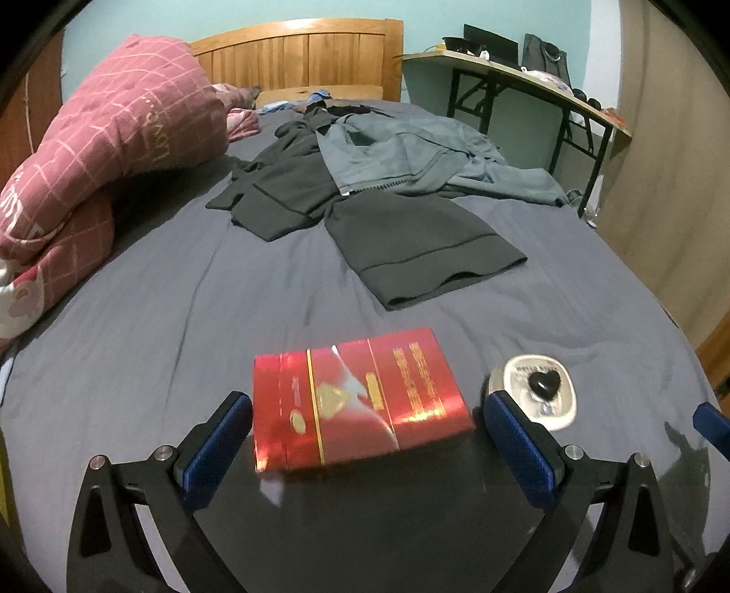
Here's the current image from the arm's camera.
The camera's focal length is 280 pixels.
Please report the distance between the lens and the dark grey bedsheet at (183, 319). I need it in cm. ~16.8 cm.
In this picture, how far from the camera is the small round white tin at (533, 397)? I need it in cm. ~10.4 cm.
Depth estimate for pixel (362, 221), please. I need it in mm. ~228 mm.
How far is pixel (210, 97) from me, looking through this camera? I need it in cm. ~25.1 cm.
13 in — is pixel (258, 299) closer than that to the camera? Yes.
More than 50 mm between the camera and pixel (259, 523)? Yes.
